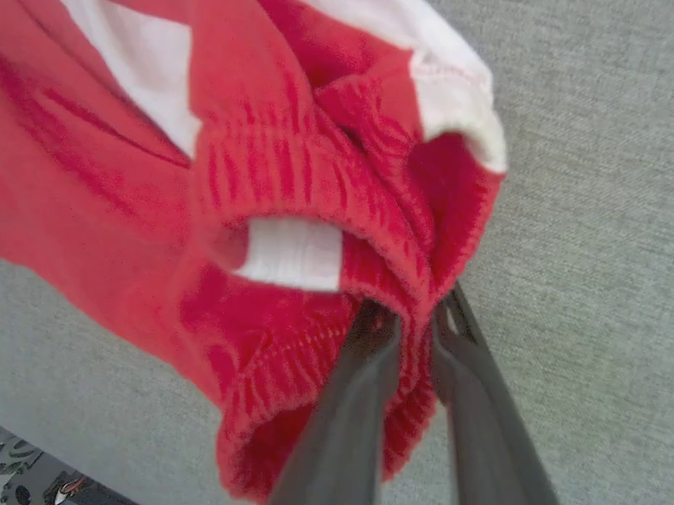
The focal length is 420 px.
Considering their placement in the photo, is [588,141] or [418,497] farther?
[418,497]

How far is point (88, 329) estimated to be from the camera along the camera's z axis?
173 millimetres

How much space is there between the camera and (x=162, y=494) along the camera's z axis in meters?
0.18

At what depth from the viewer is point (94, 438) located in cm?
18.5

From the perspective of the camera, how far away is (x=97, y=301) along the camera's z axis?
150 millimetres

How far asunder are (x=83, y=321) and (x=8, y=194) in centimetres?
5.2

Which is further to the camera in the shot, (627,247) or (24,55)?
(24,55)

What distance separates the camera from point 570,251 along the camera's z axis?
0.11 meters

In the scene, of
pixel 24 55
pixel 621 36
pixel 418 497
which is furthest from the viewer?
pixel 24 55

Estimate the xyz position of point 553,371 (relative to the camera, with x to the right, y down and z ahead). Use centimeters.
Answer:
(6.1, 3.4, 11.2)

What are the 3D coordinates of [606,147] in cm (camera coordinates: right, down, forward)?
(7.2, -2.8, 10.2)

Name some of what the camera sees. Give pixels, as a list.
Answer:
- waistband (330, 192)

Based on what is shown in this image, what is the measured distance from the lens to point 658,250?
0.10m

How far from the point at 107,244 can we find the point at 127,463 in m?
0.10

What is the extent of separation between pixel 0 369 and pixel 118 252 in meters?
0.10

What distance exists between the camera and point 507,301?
0.11 meters

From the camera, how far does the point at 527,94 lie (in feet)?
0.35

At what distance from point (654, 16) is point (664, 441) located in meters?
0.12
